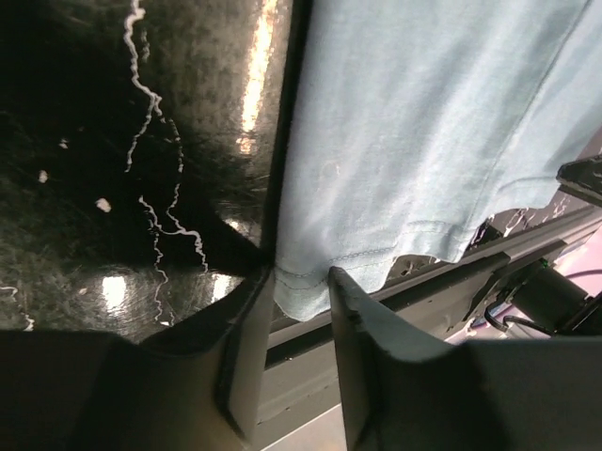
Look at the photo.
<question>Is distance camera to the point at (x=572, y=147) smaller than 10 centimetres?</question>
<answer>no</answer>
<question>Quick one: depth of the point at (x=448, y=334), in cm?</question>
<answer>About 41.8 centimetres.</answer>
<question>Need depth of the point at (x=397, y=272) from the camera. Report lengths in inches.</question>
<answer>Depth: 9.2 inches.</answer>
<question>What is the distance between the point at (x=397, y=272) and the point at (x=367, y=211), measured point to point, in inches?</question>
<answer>The distance is about 3.7 inches.</answer>
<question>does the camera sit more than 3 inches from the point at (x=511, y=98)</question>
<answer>yes</answer>
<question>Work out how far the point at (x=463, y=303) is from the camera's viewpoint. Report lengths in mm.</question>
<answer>It's 377 millimetres away.</answer>
